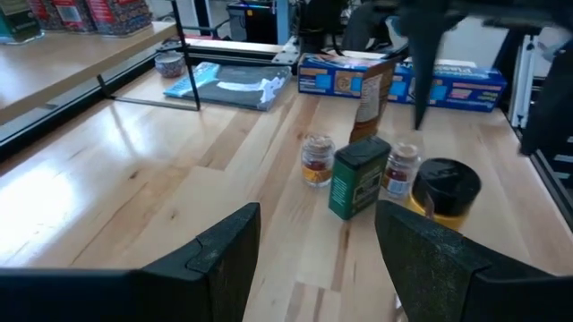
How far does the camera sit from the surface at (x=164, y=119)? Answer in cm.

Approximately 49.8 cm

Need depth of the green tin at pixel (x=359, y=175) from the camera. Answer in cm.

Approximately 28.5 cm

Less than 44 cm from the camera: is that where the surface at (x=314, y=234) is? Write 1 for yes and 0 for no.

1

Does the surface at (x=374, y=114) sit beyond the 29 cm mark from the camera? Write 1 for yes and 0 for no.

1

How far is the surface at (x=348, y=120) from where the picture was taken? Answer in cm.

Approximately 48.8 cm

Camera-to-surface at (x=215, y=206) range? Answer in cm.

Approximately 34.4 cm

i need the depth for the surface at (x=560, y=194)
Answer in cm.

Approximately 35.0 cm

